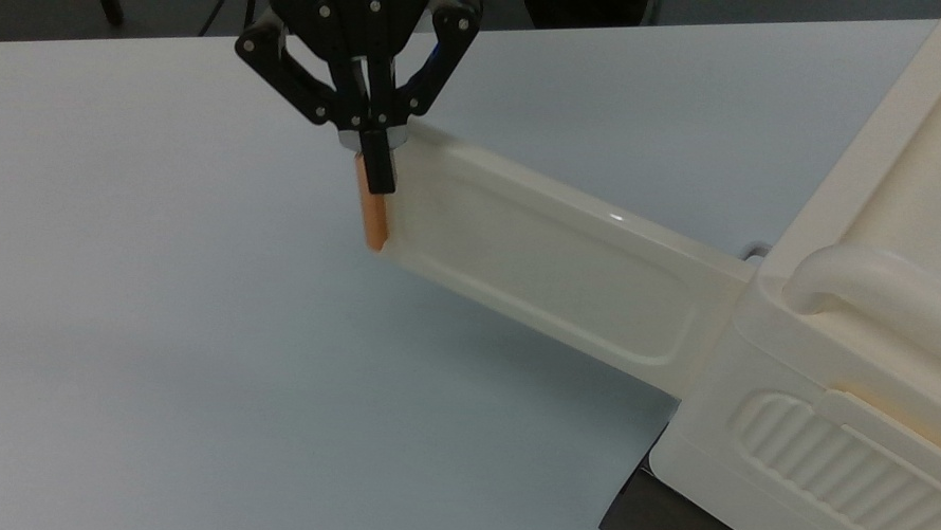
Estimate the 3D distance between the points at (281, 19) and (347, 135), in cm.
6.8
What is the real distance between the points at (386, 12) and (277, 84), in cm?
7.1
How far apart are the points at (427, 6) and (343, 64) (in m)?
0.051
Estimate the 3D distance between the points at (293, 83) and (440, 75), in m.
0.077
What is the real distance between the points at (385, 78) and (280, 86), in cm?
5.6
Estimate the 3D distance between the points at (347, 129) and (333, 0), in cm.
6.6
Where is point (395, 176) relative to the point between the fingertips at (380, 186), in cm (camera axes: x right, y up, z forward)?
1.0, 0.4, -1.1
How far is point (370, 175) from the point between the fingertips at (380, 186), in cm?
1.6
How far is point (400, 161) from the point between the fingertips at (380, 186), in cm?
2.3
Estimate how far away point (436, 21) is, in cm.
48.0
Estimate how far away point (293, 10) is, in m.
0.472
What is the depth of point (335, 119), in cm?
50.7
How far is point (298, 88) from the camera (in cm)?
49.3
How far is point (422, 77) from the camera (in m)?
0.489
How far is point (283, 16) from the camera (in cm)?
47.4
